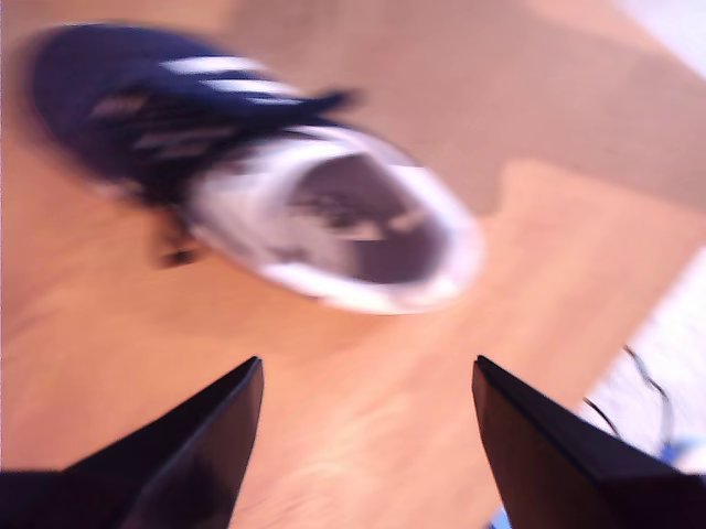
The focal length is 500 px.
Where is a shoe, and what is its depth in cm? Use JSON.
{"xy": [255, 165], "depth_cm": 20.9}
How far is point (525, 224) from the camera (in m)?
0.305
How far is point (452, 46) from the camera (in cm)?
30.5
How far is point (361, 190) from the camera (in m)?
0.264
